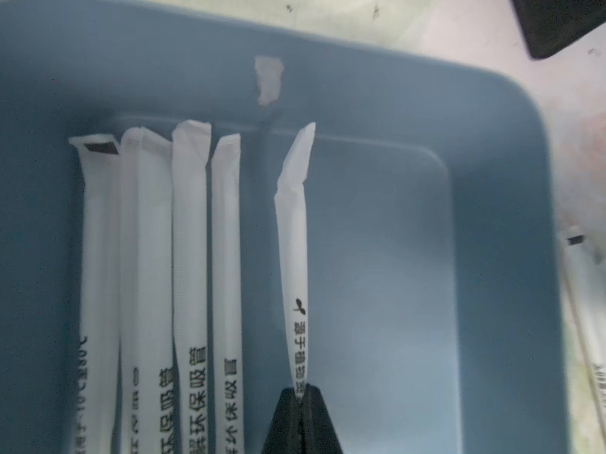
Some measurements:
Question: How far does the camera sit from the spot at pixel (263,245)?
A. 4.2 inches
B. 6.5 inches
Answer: A.

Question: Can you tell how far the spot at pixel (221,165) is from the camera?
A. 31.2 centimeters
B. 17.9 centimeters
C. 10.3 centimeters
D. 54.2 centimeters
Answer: C.

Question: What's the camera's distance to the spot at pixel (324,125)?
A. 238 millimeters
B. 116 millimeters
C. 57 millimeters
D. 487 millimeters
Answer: B.

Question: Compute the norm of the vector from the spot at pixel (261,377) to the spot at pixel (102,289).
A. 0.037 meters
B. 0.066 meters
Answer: B.

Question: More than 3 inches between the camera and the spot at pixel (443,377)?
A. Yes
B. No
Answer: A.

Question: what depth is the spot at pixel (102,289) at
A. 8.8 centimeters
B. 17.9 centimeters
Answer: A.

